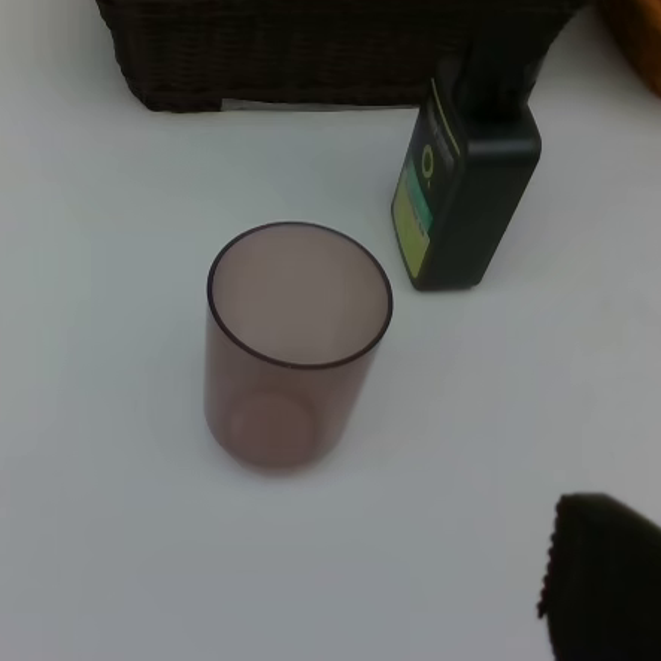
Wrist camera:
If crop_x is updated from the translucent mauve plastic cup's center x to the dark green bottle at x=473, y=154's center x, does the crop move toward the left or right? right
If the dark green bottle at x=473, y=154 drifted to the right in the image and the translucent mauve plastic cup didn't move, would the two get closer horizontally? no
